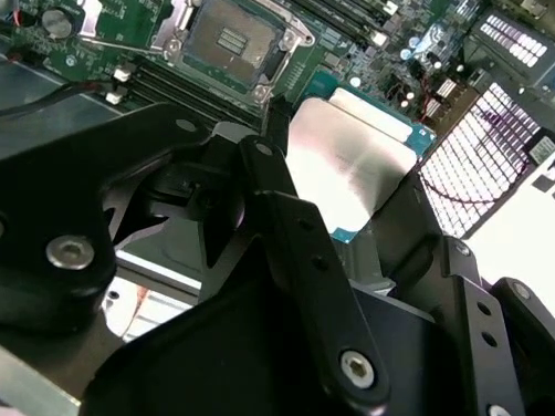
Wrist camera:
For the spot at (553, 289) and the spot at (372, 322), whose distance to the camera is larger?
The spot at (553, 289).
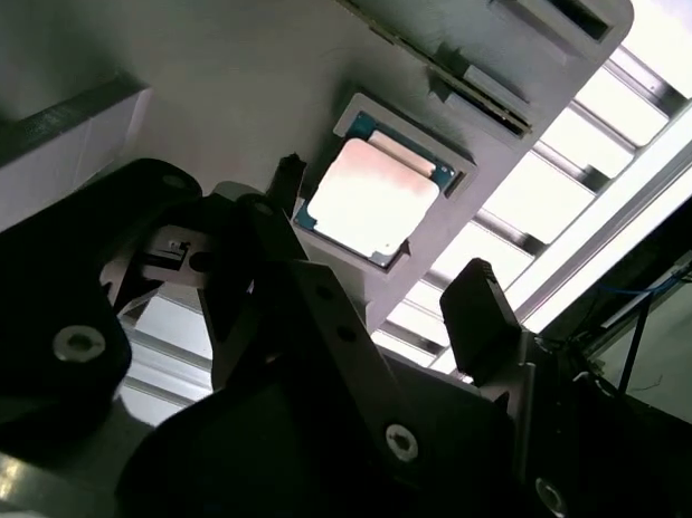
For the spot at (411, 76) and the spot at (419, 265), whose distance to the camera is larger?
The spot at (419, 265).
